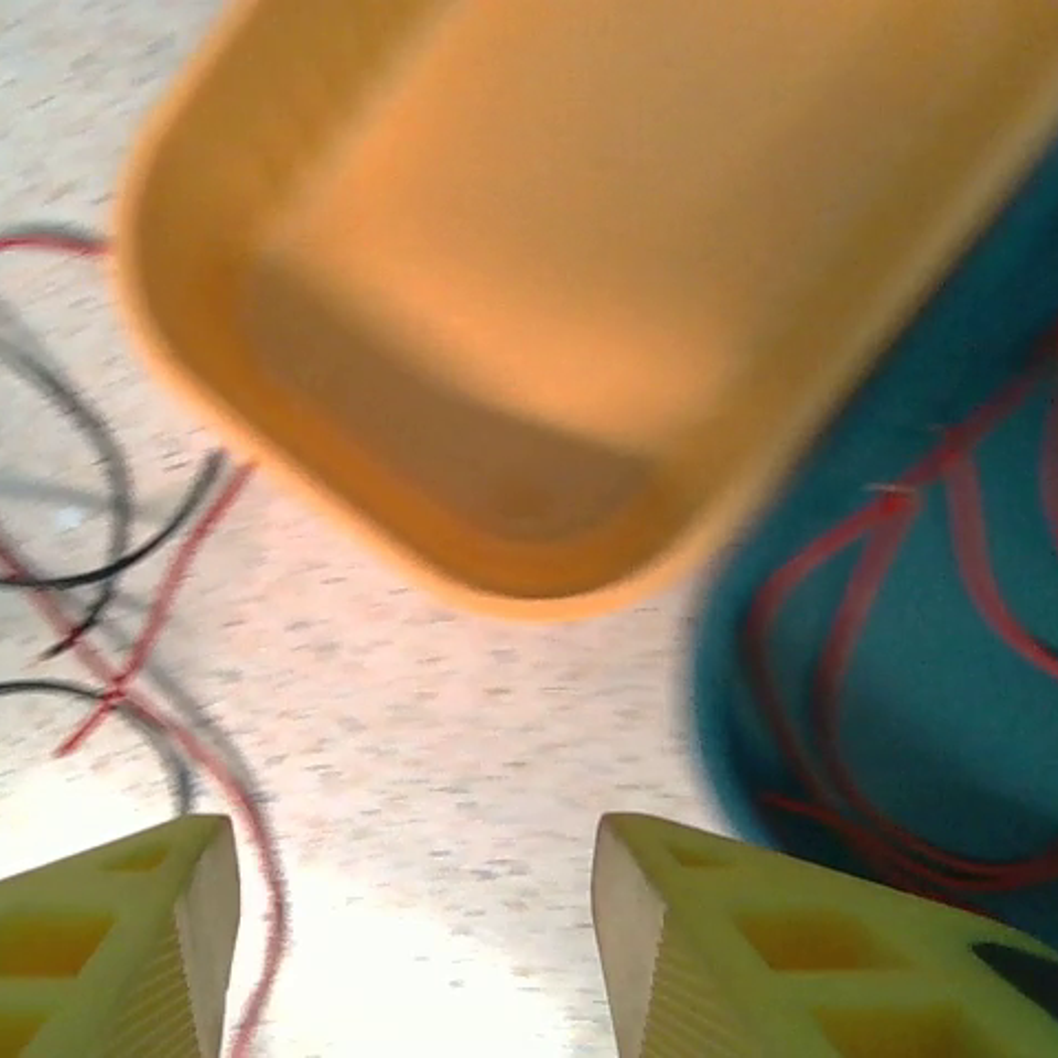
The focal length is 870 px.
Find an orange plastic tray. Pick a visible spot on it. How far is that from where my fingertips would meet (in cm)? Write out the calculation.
Where the fingertips would meet: at (415, 858), depth ≈ 9.3 cm
Orange plastic tray: at (527, 276), depth ≈ 25.3 cm
Ahead = object depth - fingertip depth = 25.3 - 9.3 = 16.0 cm
Right of the fingertips ≈ 3.5 cm
Down from the fingertips ≈ -11.1 cm
Total distance = sqrt(ahead^2 + right^2 + down^2) = sqrt(16.0^2 + 3.5^2 + (-11.1)^2) = 19.8 cm
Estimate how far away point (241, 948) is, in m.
0.264
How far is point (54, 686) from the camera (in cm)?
27.3
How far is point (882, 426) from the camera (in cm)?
23.9
